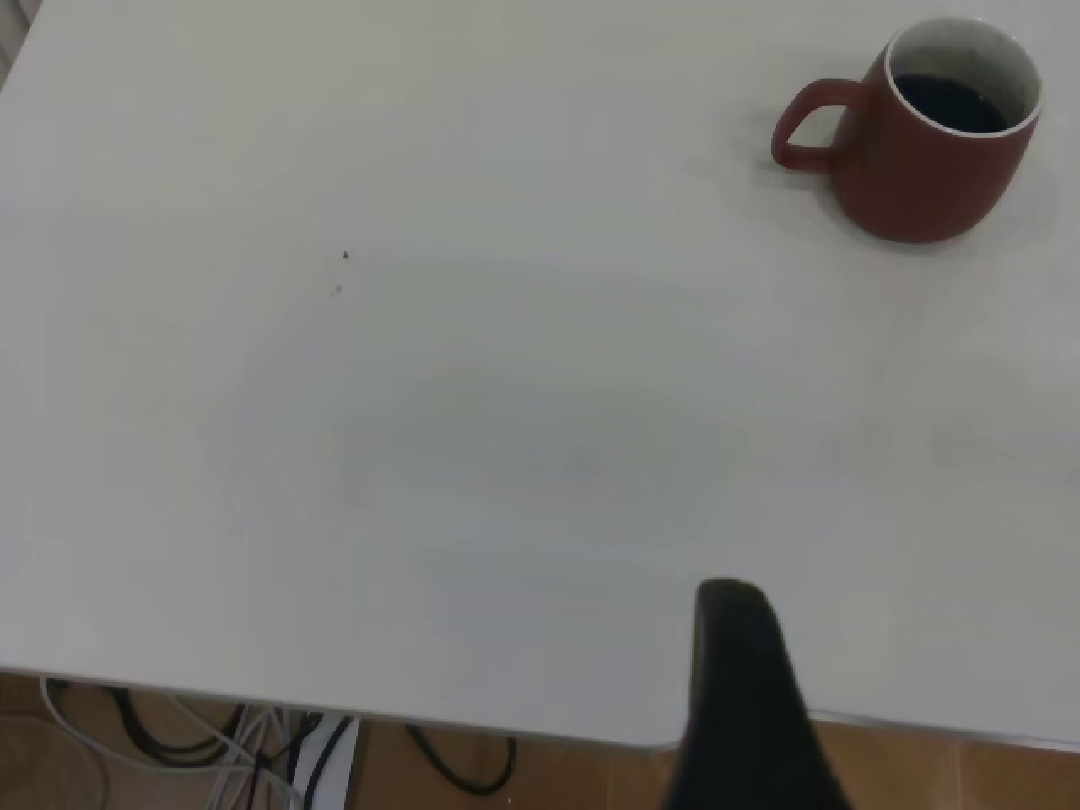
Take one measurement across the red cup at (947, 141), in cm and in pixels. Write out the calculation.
Actual size ≈ 8.9 cm
Edge pixels: (866, 78), (1006, 186)
Size in pixels = √((1006 − 866)² + (186 − 78)²) = 177 px
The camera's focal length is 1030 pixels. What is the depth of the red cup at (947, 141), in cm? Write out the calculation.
Depth = focal length × actual size ÷ size in pixels = 1030 × 8.9 ÷ 177 = 51.8 cm
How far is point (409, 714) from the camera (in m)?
0.452
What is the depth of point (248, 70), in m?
0.608
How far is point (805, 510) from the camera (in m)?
0.496
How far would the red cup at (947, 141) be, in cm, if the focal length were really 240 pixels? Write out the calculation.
Depth = focal length × actual size ÷ size in pixels = 240 × 8.9 ÷ 177 = 12.1 cm
